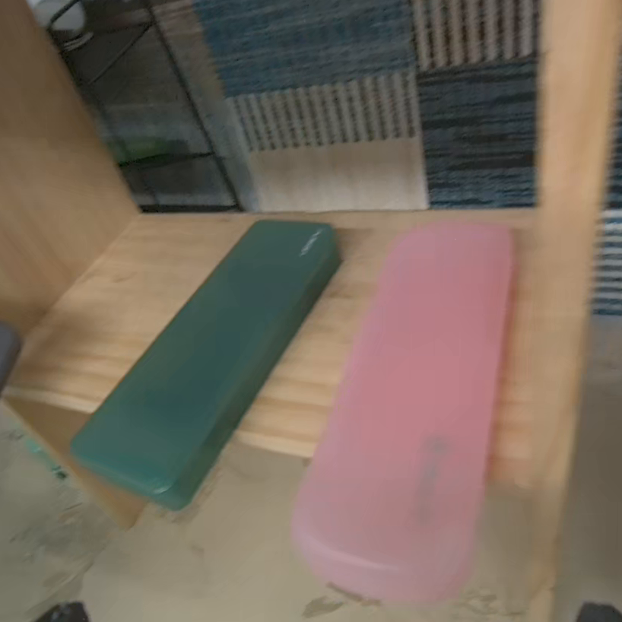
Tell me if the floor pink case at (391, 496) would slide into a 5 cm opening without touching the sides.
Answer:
no
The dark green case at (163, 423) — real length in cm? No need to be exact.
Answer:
around 20 cm
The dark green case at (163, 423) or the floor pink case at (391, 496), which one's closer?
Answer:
I'd say the floor pink case.
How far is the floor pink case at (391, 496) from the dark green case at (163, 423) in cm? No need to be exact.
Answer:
Straight line: 13 cm.
